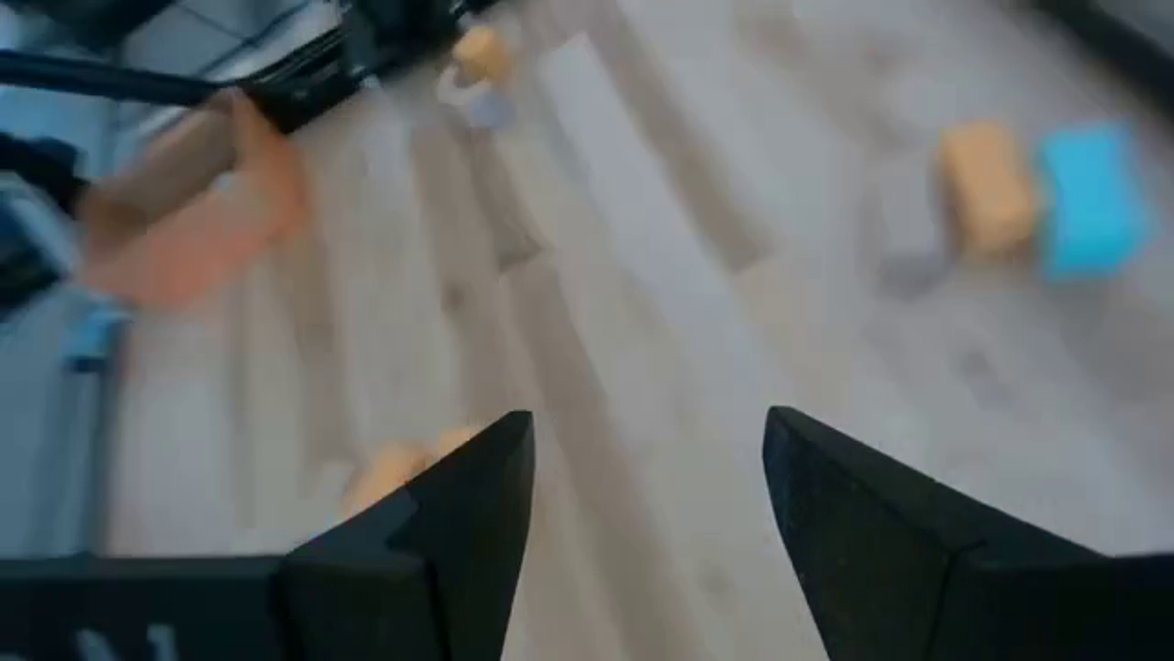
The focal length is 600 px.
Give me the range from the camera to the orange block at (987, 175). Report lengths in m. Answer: 0.286m
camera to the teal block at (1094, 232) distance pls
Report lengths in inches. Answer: 10.2in
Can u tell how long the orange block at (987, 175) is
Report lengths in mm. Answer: 68mm
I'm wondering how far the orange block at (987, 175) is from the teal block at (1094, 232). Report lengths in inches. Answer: 2.0in
